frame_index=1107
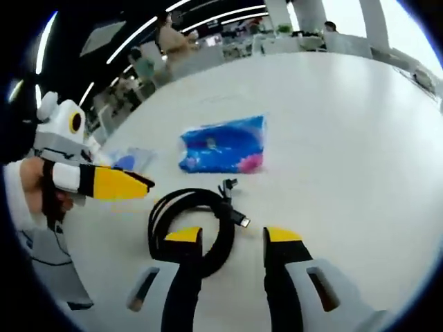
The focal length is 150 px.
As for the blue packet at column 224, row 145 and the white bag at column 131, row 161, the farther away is the white bag.
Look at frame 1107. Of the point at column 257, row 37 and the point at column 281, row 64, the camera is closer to the point at column 281, row 64.
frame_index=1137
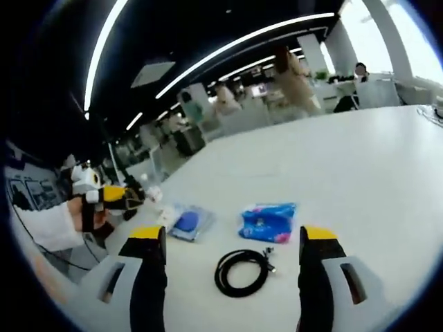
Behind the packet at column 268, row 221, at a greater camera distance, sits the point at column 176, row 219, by 12 cm.
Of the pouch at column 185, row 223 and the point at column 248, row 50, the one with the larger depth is the point at column 248, row 50.
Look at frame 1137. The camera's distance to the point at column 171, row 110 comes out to 456 cm.
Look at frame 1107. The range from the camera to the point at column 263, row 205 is 15 cm.
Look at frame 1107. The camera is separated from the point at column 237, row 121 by 22 cm.
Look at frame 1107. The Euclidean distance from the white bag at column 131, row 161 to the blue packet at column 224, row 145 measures 23 cm.
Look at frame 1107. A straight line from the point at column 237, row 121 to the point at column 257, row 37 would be 229 cm long.
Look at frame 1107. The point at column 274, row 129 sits 22 cm from the camera.
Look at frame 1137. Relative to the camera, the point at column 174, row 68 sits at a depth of 333 cm.
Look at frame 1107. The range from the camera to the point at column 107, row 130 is 110 cm.
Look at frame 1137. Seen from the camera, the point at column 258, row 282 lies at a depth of 19 cm.
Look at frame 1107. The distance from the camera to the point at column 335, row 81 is 28 cm.
